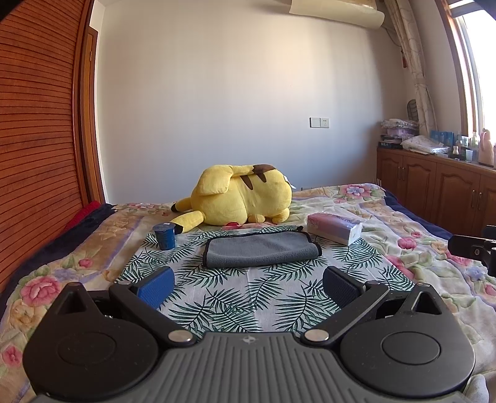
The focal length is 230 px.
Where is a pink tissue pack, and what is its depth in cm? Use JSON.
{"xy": [338, 228], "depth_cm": 62.5}
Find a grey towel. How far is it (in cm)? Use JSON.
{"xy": [252, 249], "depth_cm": 60.6}
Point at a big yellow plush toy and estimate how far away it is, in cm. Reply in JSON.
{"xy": [228, 193], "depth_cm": 82.8}
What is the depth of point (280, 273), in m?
0.510
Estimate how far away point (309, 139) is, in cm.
180.6
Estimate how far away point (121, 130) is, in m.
1.659
